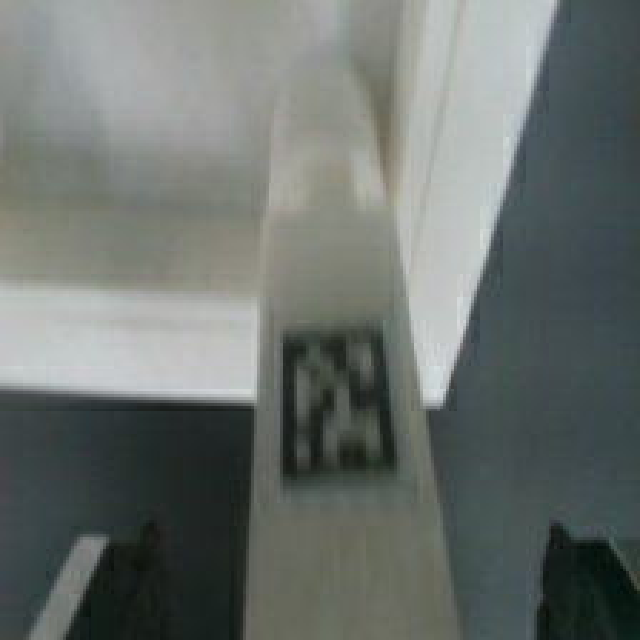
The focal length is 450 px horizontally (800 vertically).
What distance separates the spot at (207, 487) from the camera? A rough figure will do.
Approximately 227 millimetres
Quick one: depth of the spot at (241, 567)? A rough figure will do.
Approximately 261 millimetres
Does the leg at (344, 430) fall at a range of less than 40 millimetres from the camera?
No
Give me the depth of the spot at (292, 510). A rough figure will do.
Approximately 77 millimetres
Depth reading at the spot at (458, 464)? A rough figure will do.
Approximately 227 millimetres
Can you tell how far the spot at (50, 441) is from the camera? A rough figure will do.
Approximately 208 millimetres
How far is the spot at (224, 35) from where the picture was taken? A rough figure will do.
Approximately 130 millimetres
